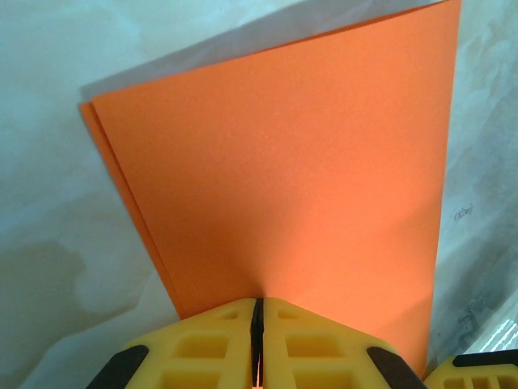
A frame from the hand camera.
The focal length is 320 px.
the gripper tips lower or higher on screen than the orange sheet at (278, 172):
lower
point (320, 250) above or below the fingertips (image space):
above
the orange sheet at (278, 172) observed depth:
8.1 centimeters
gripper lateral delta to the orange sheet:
right: 0.5 centimeters
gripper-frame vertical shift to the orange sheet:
up: 4.2 centimeters
